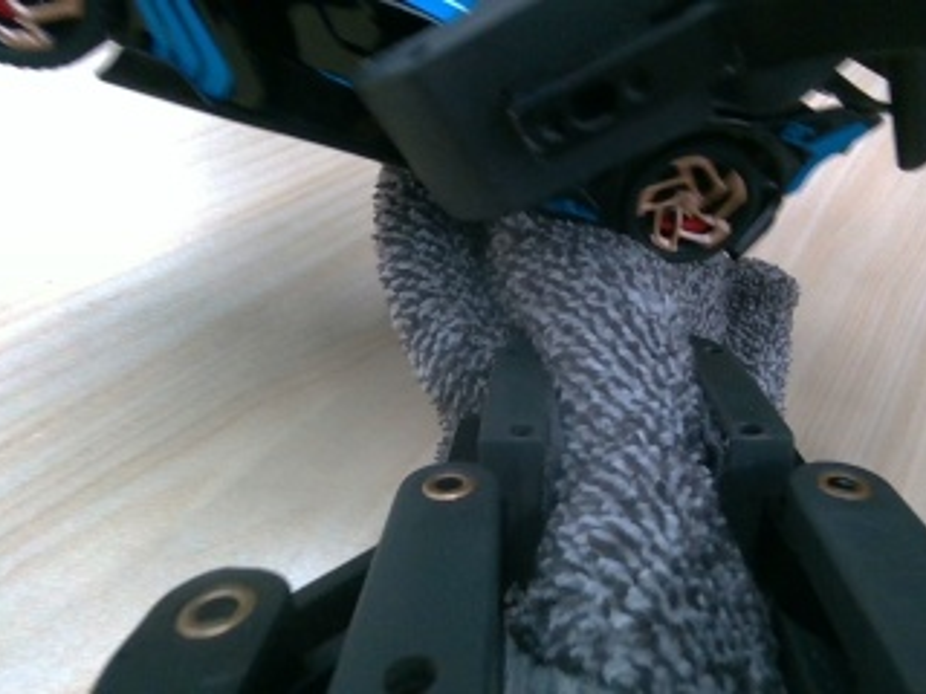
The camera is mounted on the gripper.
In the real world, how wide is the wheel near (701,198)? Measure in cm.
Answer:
Close to 1.7 centimeters.
